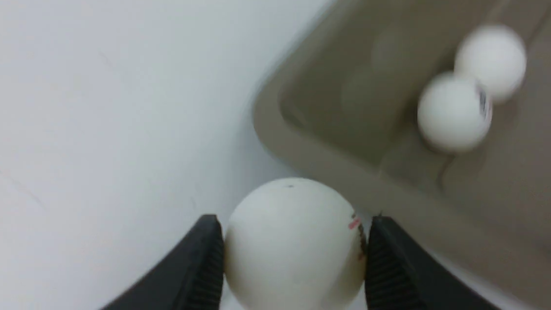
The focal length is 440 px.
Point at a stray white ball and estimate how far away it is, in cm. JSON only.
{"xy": [490, 60], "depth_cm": 25.8}
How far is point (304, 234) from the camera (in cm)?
9.8
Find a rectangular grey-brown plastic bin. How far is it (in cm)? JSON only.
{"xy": [496, 203], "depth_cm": 24.7}
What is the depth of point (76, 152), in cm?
15.9
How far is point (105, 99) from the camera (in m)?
0.16
